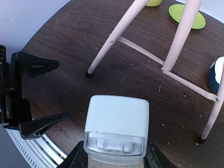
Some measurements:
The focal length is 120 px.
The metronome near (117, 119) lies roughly 1.4 in from the fingertips.
